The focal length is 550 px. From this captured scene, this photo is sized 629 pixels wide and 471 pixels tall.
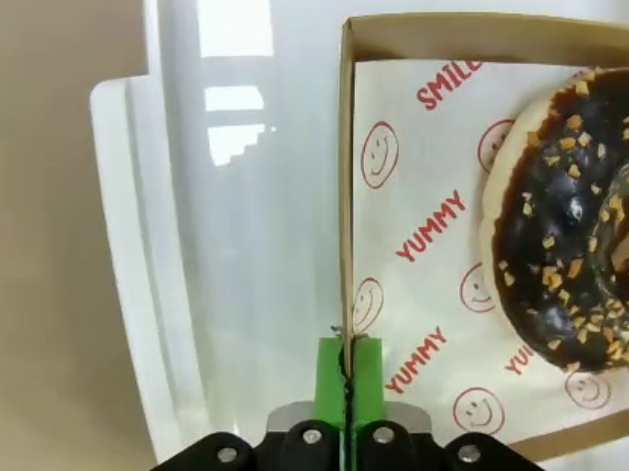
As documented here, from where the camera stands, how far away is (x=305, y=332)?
168 mm

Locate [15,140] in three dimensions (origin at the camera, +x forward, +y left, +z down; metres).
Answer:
(0.155, 0.095, -0.030)

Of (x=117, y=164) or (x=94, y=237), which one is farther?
(x=94, y=237)

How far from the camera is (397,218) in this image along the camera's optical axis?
0.153 meters

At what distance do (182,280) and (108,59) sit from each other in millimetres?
69

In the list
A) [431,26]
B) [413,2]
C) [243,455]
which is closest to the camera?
[243,455]

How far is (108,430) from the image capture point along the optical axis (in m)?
0.188

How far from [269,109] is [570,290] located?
0.095 m

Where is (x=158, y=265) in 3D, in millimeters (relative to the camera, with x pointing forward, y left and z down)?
(147, 43, 8)

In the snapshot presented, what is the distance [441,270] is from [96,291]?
4.35 inches

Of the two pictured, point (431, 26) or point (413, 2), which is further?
point (413, 2)

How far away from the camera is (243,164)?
0.494 ft

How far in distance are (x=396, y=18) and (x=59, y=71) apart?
10.2 centimetres

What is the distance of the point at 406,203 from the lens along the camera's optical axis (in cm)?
15.1

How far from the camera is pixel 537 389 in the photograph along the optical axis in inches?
6.64

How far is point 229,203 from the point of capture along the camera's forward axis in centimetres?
15.3

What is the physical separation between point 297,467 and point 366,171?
3.29 inches

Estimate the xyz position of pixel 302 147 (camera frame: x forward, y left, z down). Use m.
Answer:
(0.152, 0.003, -0.024)

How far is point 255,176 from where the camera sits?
0.500 feet

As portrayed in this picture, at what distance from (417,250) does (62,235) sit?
11.2 cm

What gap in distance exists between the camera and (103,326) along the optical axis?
17.5cm

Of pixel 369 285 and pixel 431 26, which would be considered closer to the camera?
pixel 431 26

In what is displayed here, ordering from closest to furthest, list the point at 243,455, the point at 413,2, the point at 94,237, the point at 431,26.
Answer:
1. the point at 243,455
2. the point at 431,26
3. the point at 413,2
4. the point at 94,237
